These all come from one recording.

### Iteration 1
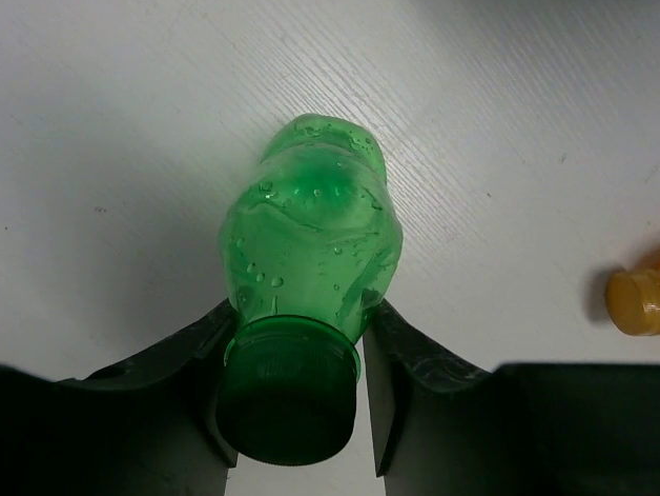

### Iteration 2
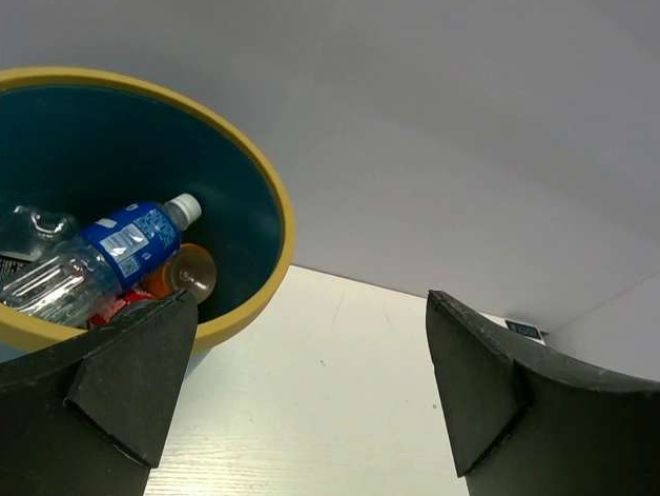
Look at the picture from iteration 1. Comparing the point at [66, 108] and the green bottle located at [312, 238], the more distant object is the point at [66, 108].
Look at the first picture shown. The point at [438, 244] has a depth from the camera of 0.248 metres.
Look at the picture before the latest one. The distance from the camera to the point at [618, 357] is 0.287 metres.
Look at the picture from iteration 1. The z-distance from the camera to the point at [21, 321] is 0.216 metres.
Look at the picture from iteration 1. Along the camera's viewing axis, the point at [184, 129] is 0.212 metres out.
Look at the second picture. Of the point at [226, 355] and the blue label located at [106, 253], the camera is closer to the blue label located at [106, 253].
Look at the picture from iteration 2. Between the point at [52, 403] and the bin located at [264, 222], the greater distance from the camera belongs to the bin located at [264, 222].
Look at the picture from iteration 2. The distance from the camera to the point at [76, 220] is 0.367 metres.
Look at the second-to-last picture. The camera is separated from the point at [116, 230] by 0.216 metres.
